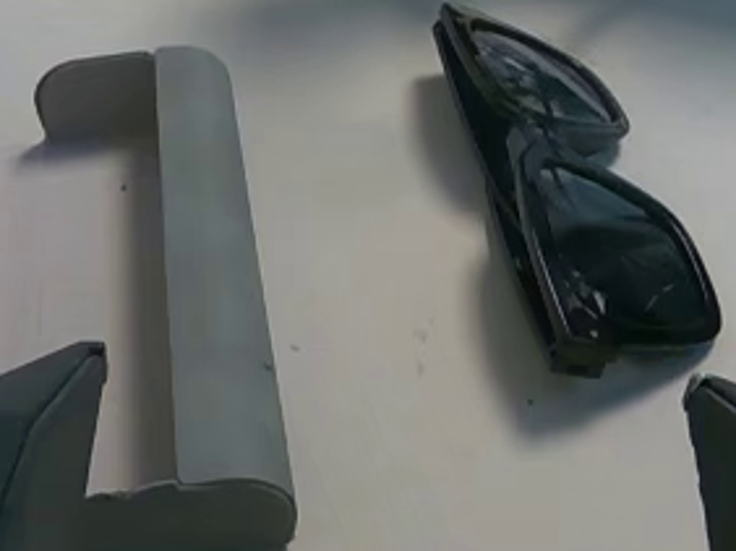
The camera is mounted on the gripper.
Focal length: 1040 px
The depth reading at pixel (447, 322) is 265 mm.
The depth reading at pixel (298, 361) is 255 mm.
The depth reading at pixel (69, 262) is 279 mm.
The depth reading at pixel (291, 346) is 259 mm.
